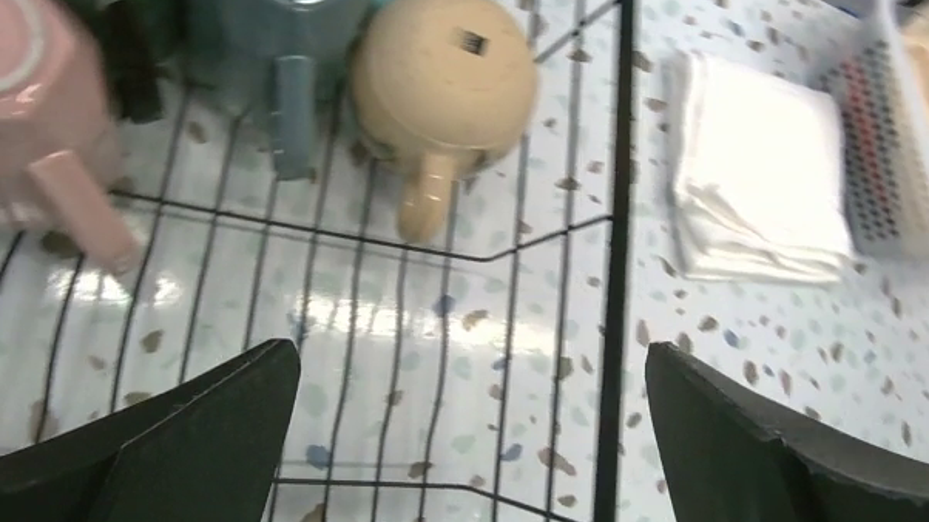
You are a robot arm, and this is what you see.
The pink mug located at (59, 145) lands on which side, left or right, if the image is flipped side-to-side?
right
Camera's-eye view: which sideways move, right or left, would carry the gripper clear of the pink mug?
right
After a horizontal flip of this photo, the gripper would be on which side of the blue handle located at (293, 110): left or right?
left
